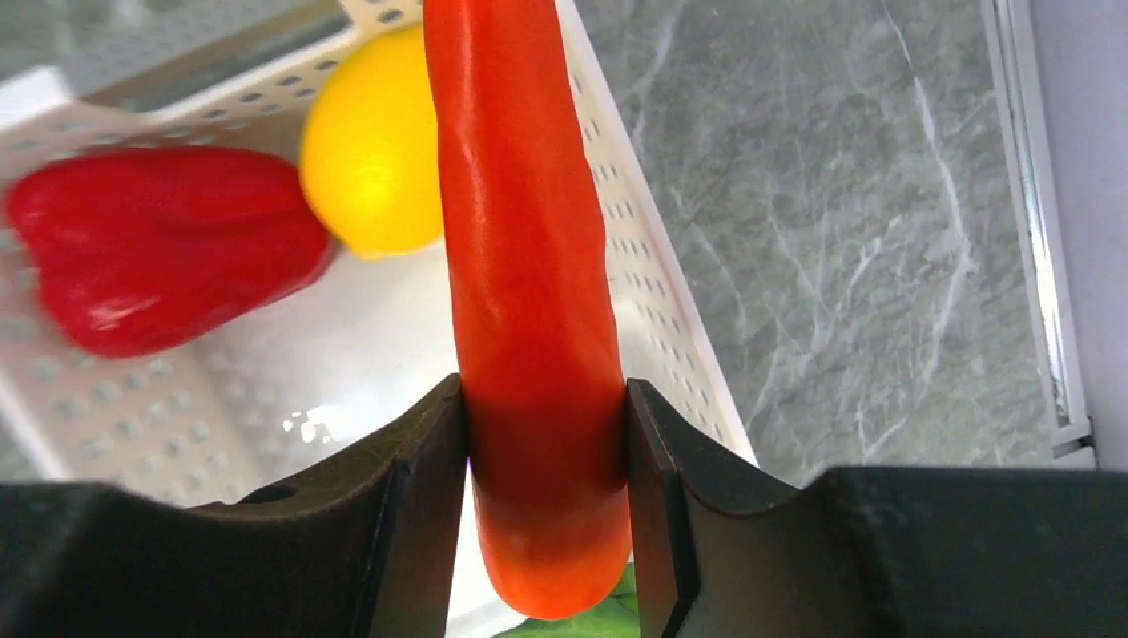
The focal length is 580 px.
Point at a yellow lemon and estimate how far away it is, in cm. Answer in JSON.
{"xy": [370, 145], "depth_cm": 19.2}
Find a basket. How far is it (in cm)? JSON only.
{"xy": [201, 419], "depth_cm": 24.7}
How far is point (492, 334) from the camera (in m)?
0.116
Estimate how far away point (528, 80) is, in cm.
10.5
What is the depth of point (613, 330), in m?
0.130
